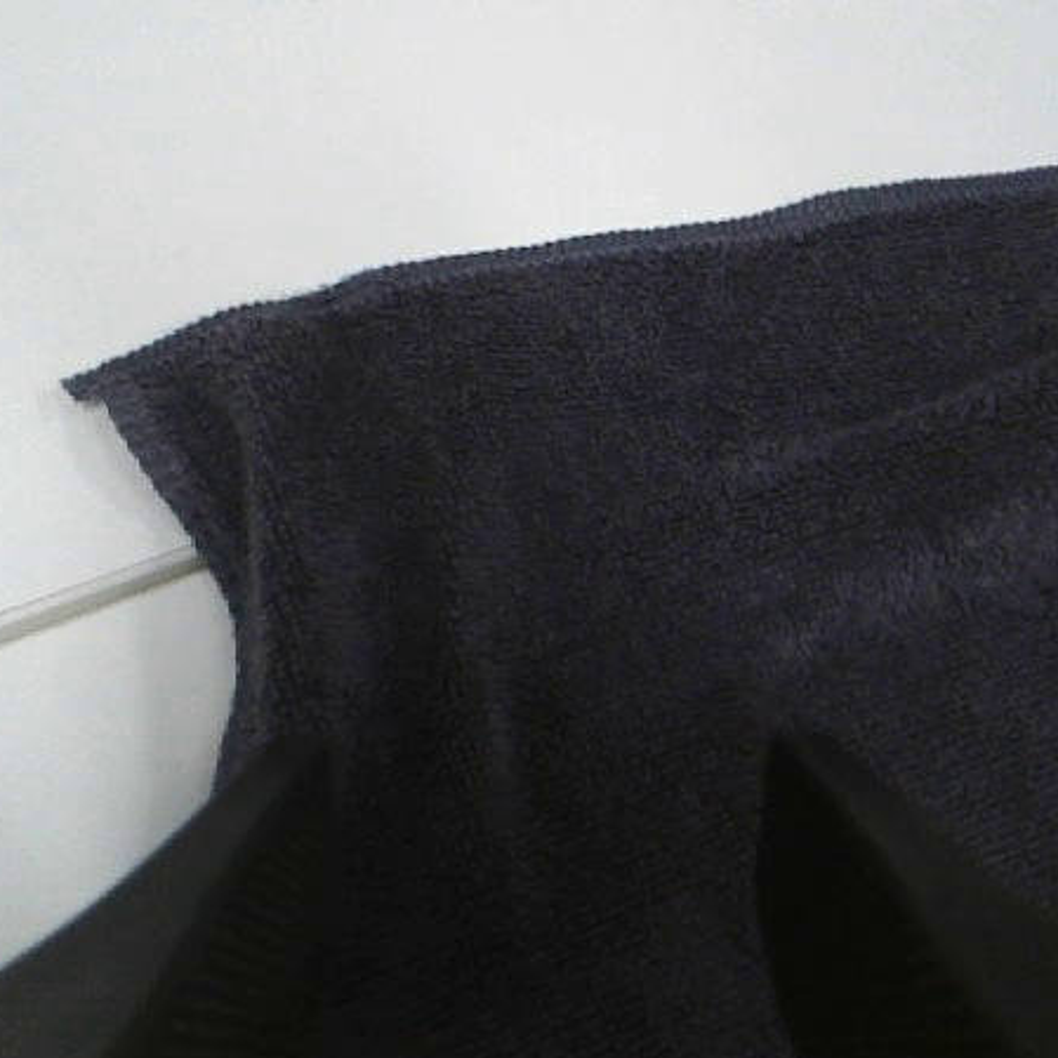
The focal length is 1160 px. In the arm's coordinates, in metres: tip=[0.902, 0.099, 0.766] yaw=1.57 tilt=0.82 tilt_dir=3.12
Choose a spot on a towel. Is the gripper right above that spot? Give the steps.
Towel: at (908, 481)
Spot straight below the gripper: (527, 881)
Offset right in the picture ≈ 0.061 m
Offset up in the picture ≈ 0.063 m
Picture right, in the arm's axes = (cos(yaw), sin(yaw)) = (cos(1.57), sin(1.57)) = (0.001, 1.000)
Picture up, in the arm's axes = (-sin(yaw), cos(yaw)) = (-1.000, 0.001)
Move = offset right × picture right + offset up × picture up = 0.061 × (0.001, 1.000) + 0.063 × (-1.000, 0.001) = (-0.063, 0.061) m
New position = tip + move = (0.902, 0.099) + (-0.063, 0.061) = (0.839, 0.160) m
Distance to move = √((-0.063)² + 0.061²) = 0.088 m
Lined up (within 0.02 m)? 0.088 ≥ 0.02, so no
